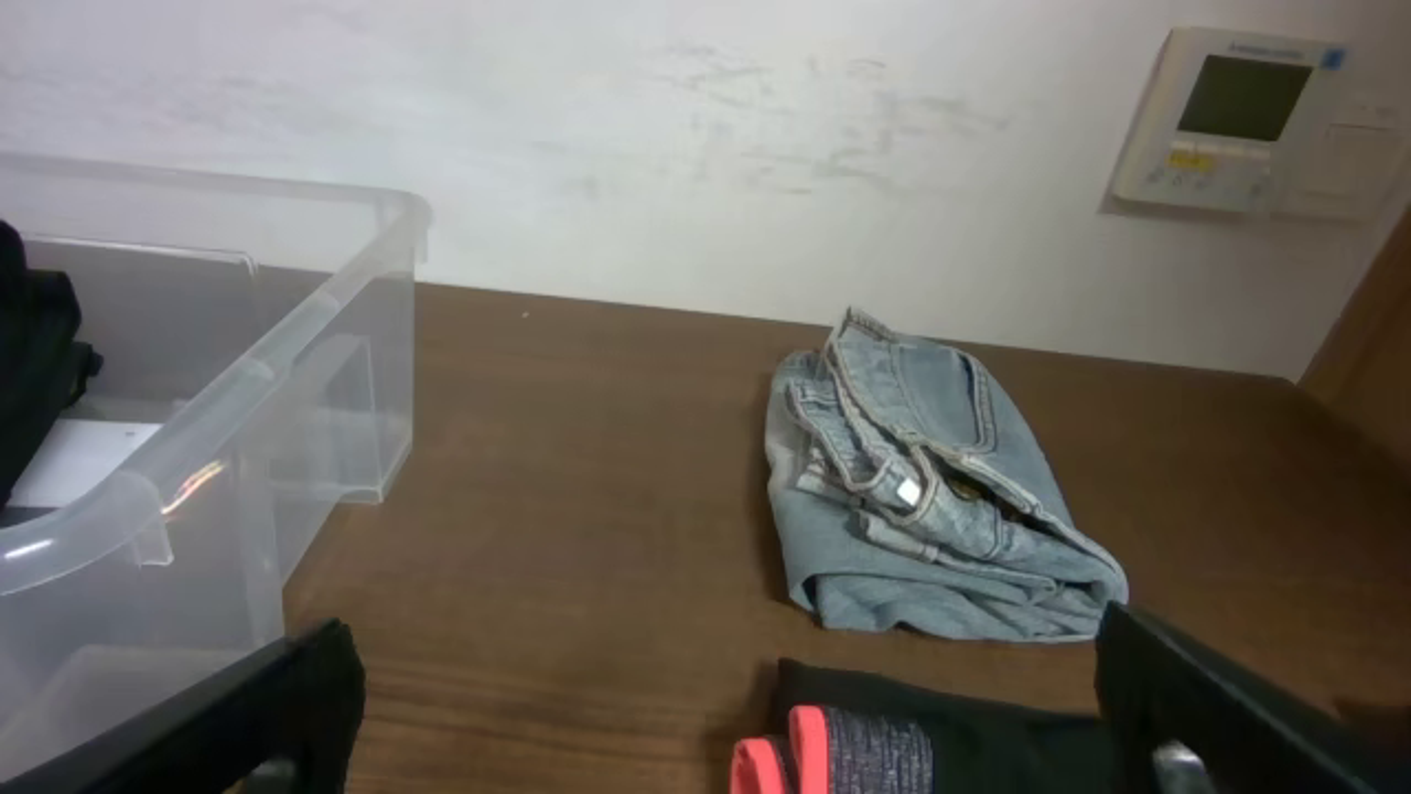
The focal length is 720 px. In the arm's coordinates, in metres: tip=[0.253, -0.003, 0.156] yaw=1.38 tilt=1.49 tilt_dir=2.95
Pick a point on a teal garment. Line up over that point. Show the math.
Teal garment: at (933, 541)
Where the gripper would land: below the image
Offset right in the image ≈ 0.132 m
Offset up in the image ≈ 0.208 m
Image right, in the arm's axes = (cos(yaw), sin(yaw)) = (cos(1.38), sin(1.38)) = (0.190, 0.982)
Image up, in the arm's axes = (-sin(yaw), cos(yaw)) = (-0.982, 0.190)
Move = offset right × image right + offset up × image up = 0.132 × (0.190, 0.982) + 0.208 × (-0.982, 0.190) = (-0.179, 0.169) m
Goal = tip + move = (0.253, -0.003) + (-0.179, 0.169) = (0.074, 0.166) m
Distance to move = √((-0.179)² + 0.169²) = 0.246 m
Already lined up (within 0.02 m)? 0.246 ≥ 0.02, so no
